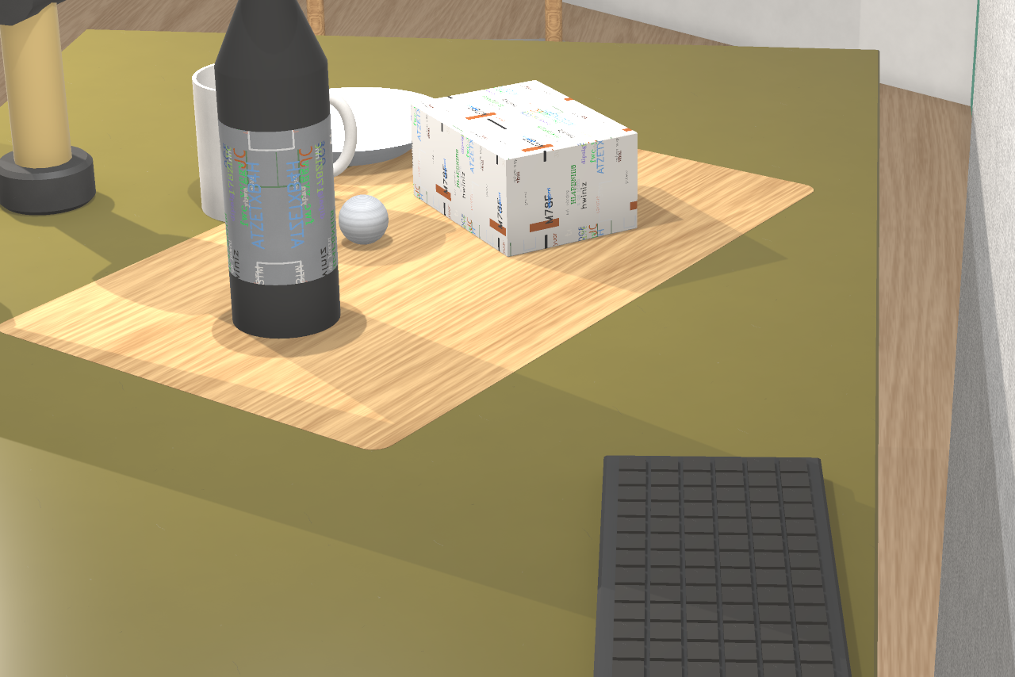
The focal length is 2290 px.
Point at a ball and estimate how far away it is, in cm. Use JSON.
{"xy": [363, 219], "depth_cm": 171.4}
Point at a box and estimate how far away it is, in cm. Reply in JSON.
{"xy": [524, 166], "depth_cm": 168.7}
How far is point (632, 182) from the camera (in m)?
1.740
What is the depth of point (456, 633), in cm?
122.1
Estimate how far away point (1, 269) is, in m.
1.704
